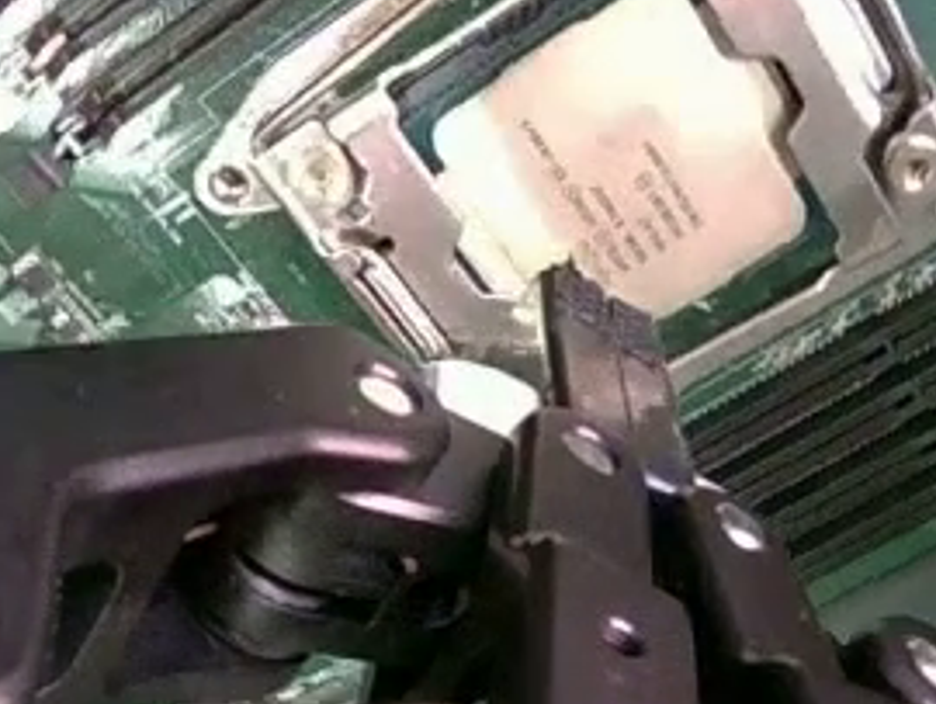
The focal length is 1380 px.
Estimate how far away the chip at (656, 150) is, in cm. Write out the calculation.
Actual span ≈ 4.4 cm
Endpoints: (497, 255), (772, 75)
Span in pixels = sqrt((772 - 497)^2 + (255 - 75)^2) = 329 px
Depth = focal length * actual span / span in pixels = 1380 * 4.4 / 329 = 18.5 cm
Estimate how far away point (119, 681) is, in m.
0.103
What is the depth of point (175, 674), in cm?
10.6
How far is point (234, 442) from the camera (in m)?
0.099
